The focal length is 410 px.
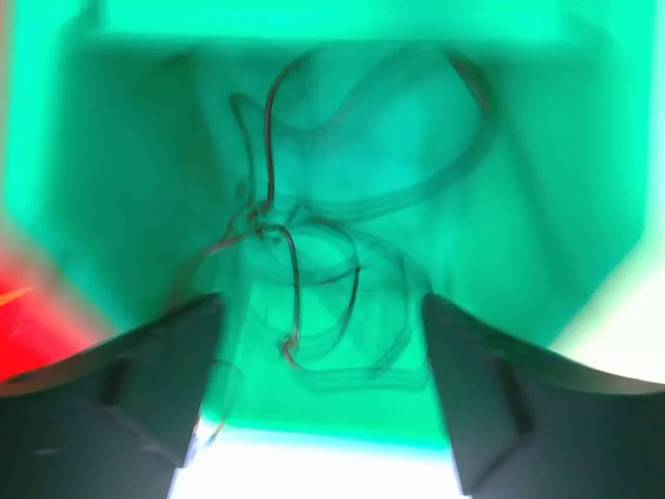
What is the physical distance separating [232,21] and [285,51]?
4.6cm

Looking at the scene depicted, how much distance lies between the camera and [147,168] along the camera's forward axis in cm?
11.7

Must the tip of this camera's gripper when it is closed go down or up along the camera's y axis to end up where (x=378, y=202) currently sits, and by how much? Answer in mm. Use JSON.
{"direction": "up", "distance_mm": 38}

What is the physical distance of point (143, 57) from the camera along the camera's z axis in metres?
0.103

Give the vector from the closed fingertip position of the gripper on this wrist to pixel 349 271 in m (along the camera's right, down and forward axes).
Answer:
(0.013, -0.008, 0.049)

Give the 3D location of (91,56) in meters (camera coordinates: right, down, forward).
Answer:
(-0.056, -0.045, 0.092)

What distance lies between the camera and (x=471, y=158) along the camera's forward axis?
144 mm

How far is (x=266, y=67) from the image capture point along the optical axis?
0.129 meters

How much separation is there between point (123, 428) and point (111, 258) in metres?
0.047

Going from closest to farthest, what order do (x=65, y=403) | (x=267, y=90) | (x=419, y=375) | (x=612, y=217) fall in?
(x=65, y=403) → (x=612, y=217) → (x=267, y=90) → (x=419, y=375)

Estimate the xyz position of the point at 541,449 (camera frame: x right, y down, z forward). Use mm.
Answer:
(33, 31, 64)

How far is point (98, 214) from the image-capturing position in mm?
104

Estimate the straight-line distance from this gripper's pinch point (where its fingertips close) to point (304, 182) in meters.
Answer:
0.048

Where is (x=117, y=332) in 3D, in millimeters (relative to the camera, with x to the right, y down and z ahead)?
(-62, 22, 114)

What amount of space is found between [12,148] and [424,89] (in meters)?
0.110

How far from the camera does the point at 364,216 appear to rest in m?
0.174

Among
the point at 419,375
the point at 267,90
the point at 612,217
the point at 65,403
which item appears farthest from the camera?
the point at 419,375

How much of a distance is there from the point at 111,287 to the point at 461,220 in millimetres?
124

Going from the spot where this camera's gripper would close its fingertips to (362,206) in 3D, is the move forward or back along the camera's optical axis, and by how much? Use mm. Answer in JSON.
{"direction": "forward", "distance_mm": 20}

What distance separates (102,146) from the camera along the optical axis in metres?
0.101

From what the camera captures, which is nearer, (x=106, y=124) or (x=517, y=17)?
(x=517, y=17)

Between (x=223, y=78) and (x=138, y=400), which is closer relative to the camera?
(x=138, y=400)

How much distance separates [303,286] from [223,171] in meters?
0.069

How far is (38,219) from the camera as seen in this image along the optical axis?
0.089 meters

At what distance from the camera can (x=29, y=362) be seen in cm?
17.5

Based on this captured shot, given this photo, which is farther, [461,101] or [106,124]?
[461,101]

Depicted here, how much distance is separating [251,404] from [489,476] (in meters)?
0.115
